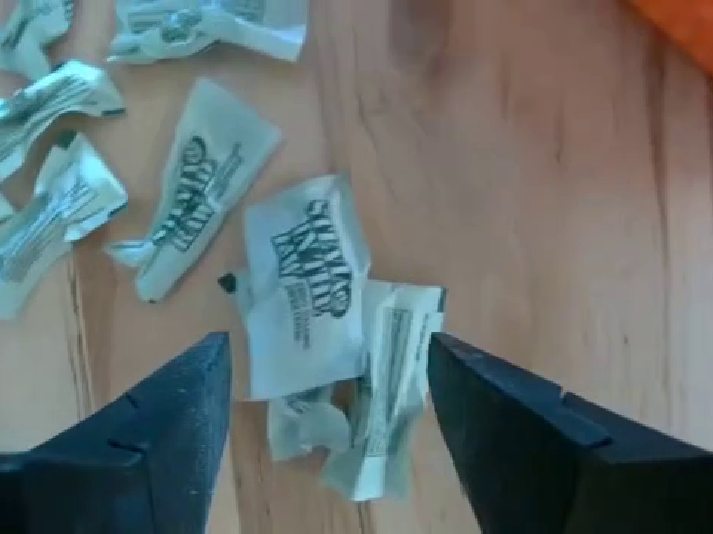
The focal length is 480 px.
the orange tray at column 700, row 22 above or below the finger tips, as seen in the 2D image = Above
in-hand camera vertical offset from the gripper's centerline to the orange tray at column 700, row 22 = Up 0.070 m
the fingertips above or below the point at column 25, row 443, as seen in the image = Above
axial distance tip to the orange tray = 0.027 m
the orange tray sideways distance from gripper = Right 0.083 m
